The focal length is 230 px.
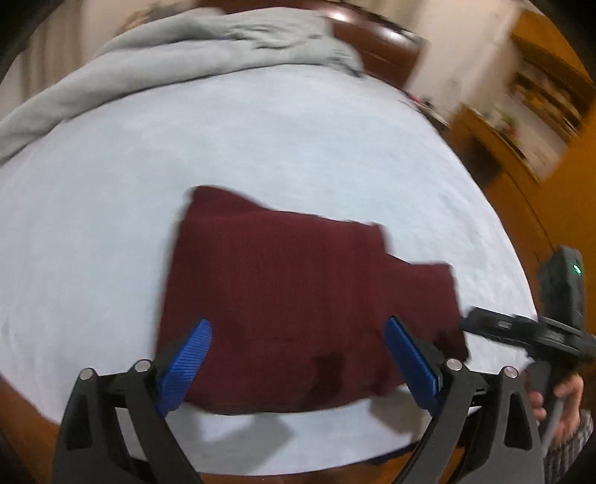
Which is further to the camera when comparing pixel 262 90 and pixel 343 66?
pixel 343 66

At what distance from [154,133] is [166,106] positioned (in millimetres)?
132

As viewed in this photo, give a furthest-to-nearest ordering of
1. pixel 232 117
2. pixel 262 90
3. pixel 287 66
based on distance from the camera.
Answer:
1. pixel 287 66
2. pixel 262 90
3. pixel 232 117

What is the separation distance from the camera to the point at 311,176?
38.3 cm

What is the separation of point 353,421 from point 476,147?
7.766 feet

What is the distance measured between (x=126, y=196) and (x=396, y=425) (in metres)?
0.45

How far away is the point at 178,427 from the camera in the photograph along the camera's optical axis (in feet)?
0.46

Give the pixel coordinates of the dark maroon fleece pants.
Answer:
(298, 298)

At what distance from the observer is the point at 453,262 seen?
37.5cm

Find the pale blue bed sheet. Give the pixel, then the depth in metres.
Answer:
[261, 149], 0.384 metres

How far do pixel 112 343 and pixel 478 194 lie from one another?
3.602ft

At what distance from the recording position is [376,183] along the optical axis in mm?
437

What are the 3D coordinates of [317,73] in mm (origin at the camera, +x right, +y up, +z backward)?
(101, 849, -839)

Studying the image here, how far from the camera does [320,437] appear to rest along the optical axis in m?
0.18

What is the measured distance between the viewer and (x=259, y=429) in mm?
165

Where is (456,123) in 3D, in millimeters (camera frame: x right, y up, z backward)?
(1545, 1251, -1545)

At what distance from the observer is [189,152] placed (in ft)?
1.06

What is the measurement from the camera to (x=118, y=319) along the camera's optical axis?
16.9 cm

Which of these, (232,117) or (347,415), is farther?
(232,117)
